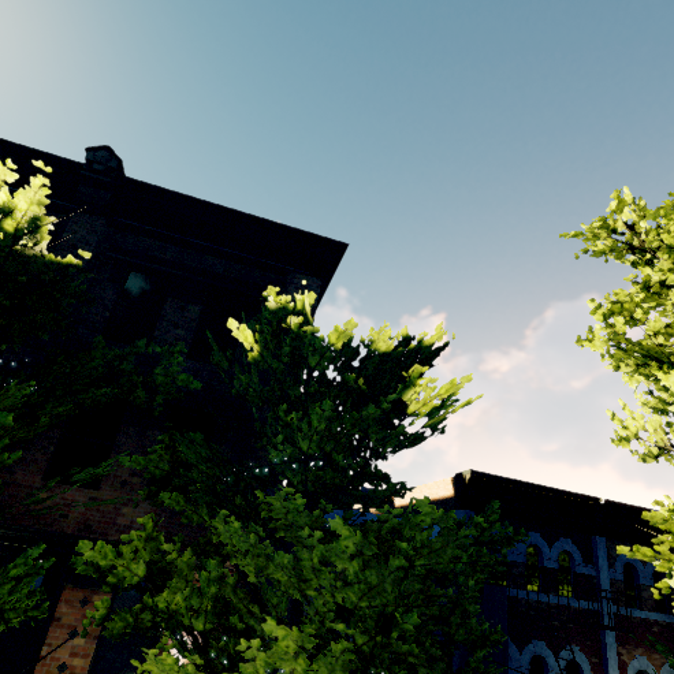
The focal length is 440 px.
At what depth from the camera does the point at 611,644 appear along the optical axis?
10.6 meters

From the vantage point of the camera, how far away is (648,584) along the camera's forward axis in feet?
38.6

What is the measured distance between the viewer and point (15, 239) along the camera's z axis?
5406 mm

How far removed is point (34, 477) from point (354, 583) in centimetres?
683

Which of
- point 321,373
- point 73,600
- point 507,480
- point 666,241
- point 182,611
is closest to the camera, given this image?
point 182,611

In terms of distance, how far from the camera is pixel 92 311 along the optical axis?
9366 millimetres

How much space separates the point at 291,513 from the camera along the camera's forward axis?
14.1 ft

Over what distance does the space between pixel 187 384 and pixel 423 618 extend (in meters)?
4.67

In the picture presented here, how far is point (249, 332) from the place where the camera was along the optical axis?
5.05 meters

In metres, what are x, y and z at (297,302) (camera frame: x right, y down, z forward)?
(-0.62, -0.48, 6.64)

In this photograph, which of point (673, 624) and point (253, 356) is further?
point (673, 624)

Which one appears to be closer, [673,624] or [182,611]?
[182,611]

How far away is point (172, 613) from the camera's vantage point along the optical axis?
4.50 m

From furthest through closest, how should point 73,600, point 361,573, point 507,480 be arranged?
point 507,480 → point 73,600 → point 361,573

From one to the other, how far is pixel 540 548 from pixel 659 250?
26.3ft

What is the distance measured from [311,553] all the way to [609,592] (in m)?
10.4

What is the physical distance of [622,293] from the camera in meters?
11.0

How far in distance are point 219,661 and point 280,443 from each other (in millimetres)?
2523

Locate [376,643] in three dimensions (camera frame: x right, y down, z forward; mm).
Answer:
(360, 2867, 3886)

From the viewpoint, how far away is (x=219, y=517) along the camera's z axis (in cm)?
458

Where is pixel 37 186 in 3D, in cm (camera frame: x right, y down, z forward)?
(-363, -179, 532)

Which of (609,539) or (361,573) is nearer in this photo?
(361,573)

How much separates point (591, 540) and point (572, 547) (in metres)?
0.71
